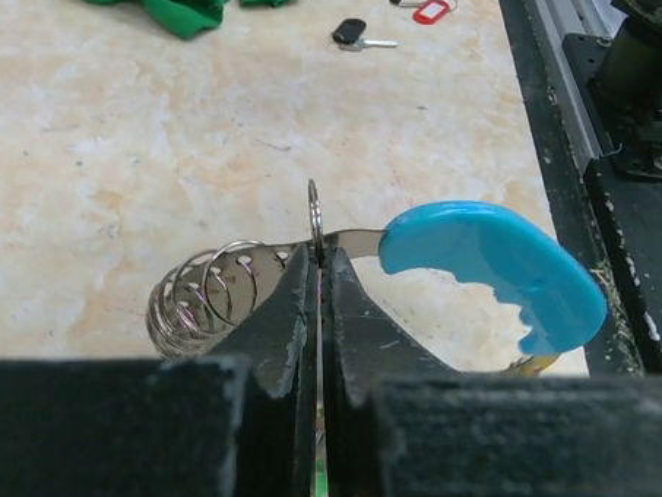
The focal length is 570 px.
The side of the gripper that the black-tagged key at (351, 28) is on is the right.
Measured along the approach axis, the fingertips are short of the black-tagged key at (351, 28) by 35.8 centimeters.
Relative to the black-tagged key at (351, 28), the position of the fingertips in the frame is lower.
